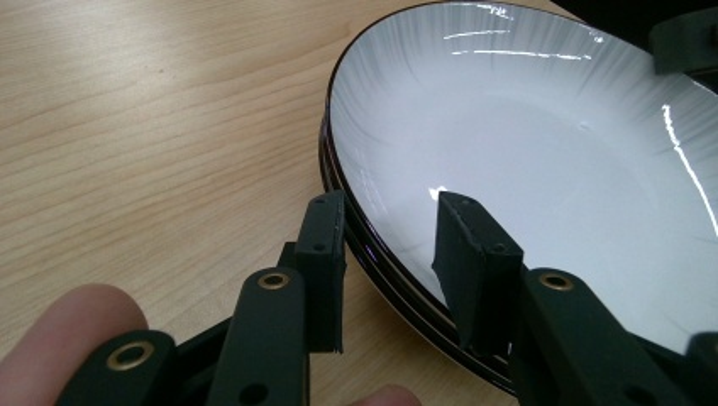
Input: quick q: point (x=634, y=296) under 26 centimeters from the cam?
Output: Yes
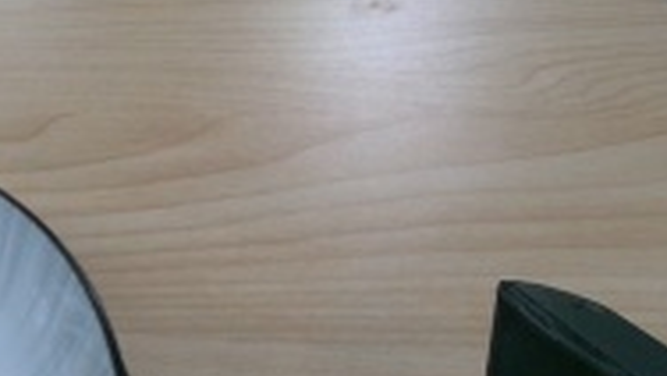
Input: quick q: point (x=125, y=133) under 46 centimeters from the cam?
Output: Yes
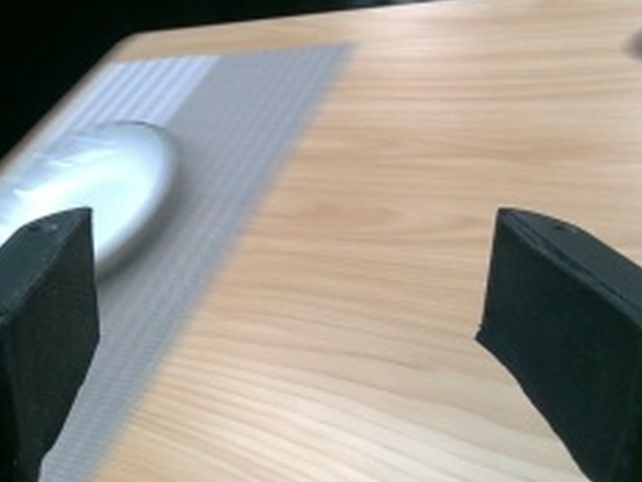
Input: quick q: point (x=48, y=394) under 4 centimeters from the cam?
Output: No
